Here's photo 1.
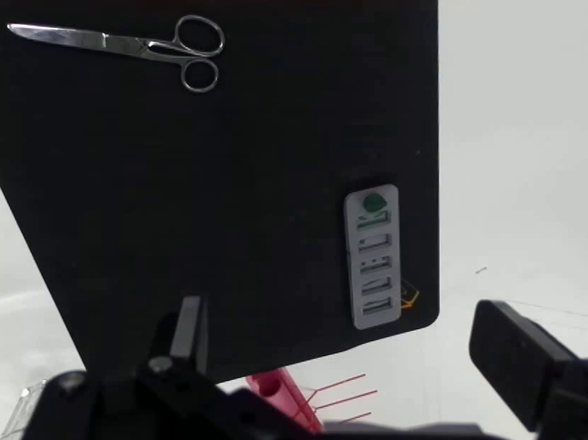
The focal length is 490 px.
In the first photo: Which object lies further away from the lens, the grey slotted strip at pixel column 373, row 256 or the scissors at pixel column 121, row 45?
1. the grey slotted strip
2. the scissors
1
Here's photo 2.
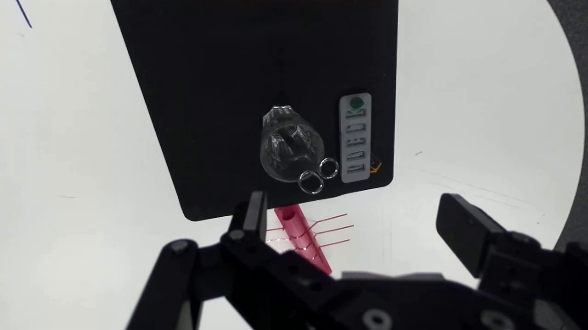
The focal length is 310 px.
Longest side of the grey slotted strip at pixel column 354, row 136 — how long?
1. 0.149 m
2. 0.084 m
1
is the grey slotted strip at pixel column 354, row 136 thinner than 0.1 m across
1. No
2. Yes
2
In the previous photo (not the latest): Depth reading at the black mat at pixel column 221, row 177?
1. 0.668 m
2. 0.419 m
2
